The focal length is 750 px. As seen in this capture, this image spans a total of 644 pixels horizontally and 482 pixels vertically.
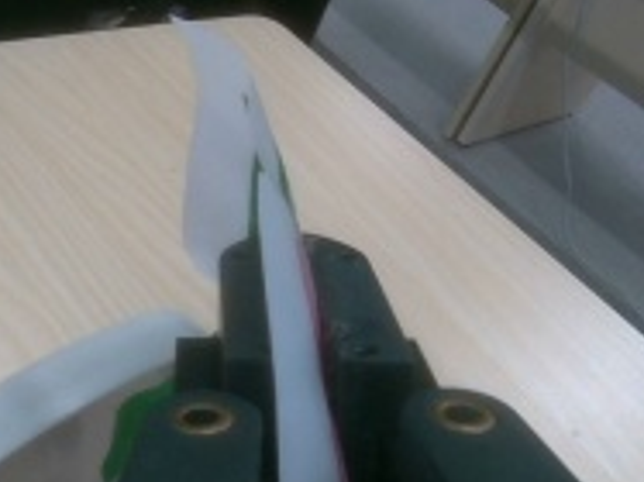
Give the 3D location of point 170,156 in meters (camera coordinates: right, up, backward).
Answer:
(-0.094, 0.052, -0.457)

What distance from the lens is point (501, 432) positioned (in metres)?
0.070

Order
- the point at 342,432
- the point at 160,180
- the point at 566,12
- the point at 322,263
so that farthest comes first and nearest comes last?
the point at 566,12, the point at 160,180, the point at 322,263, the point at 342,432

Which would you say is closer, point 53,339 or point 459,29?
point 53,339

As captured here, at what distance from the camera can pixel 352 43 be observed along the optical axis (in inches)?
82.55

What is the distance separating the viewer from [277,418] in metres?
0.080

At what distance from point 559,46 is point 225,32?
1.278 m

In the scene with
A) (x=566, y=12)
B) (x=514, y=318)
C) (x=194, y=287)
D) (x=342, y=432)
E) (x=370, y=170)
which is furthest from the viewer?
(x=566, y=12)

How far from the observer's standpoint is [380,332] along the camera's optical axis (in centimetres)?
8.6

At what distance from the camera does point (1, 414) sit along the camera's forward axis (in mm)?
108

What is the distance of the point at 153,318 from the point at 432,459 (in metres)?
0.065

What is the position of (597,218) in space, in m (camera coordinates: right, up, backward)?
(0.659, 0.054, -1.929)

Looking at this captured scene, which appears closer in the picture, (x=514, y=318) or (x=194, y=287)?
(x=194, y=287)

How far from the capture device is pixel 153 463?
0.063m

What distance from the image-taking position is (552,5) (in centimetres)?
162.4

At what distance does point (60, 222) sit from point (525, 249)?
1.023 feet

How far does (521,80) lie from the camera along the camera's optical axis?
1815 millimetres

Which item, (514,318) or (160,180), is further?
(514,318)

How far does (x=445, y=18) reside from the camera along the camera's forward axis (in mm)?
2355

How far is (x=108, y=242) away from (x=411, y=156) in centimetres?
25.6

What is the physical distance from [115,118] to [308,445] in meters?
0.420

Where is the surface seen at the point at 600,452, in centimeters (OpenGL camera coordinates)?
(14.5, -11.2, -41.8)
